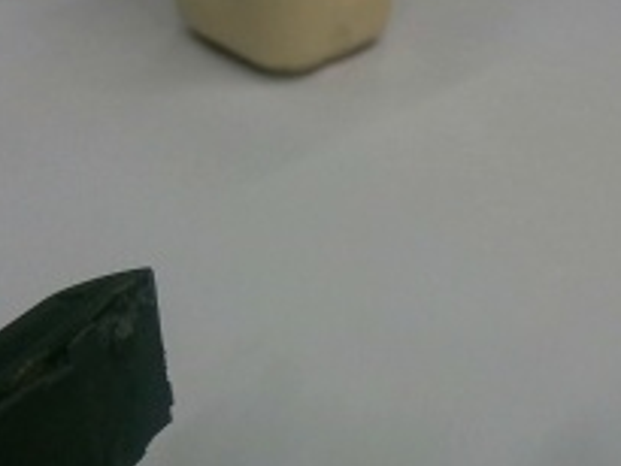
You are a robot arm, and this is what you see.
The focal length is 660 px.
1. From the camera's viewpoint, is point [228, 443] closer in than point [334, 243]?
Yes.
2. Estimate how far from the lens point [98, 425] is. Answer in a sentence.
From the look of it, point [98, 425] is 3.0 in from the camera.
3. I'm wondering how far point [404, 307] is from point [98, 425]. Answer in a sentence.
In the real scene, point [98, 425] and point [404, 307] are separated by 5.6 in, point to point.
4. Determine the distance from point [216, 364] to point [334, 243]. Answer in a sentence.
The 3D distance between point [216, 364] and point [334, 243] comes to 2.4 in.
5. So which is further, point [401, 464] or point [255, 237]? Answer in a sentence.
Of the two, point [401, 464] and point [255, 237], the farther is point [255, 237].
